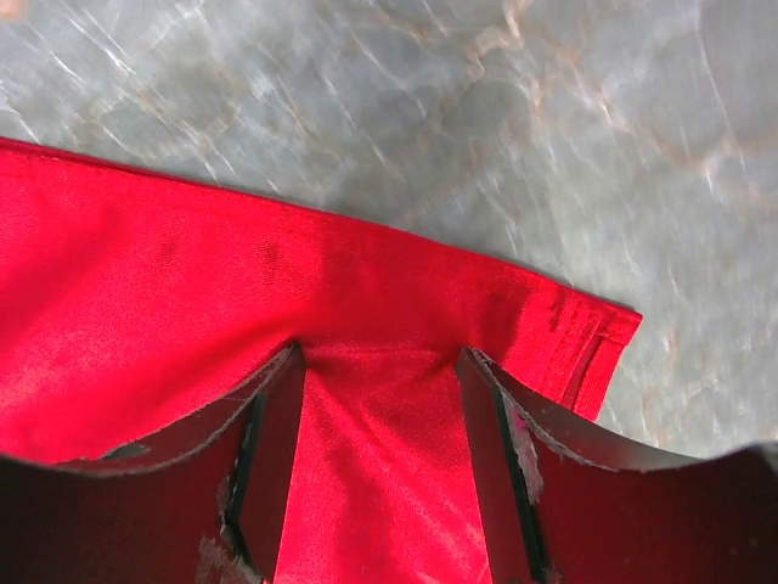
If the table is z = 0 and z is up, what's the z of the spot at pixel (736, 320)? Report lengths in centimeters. ~0.0 cm
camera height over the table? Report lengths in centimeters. ~13.9 cm
